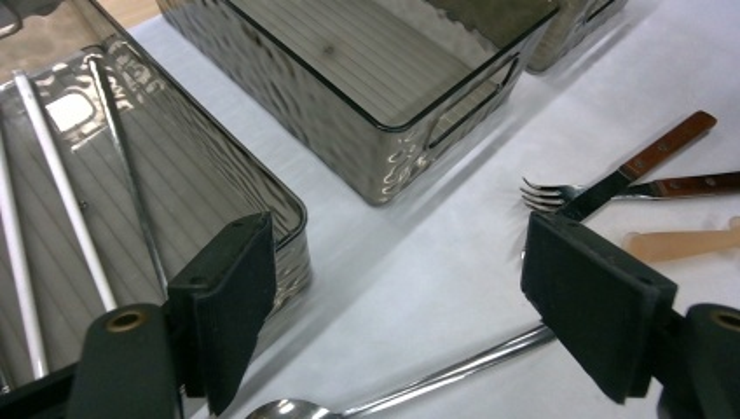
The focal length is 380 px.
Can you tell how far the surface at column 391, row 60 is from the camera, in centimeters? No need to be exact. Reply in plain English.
From the lens, the surface at column 391, row 60 is about 30 cm away.
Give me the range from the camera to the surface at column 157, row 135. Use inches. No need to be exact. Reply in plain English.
In camera coordinates, the surface at column 157, row 135 has a depth of 10 in.
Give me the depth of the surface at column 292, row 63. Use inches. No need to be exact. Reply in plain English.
Measured from the camera, the surface at column 292, row 63 is 8 in away.
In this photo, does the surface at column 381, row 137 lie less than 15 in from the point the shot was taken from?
yes
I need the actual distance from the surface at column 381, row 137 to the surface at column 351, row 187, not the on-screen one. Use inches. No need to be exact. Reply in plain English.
Going straight from the surface at column 381, row 137 to the surface at column 351, row 187 covers 3 in.
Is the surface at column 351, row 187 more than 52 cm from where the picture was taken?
no
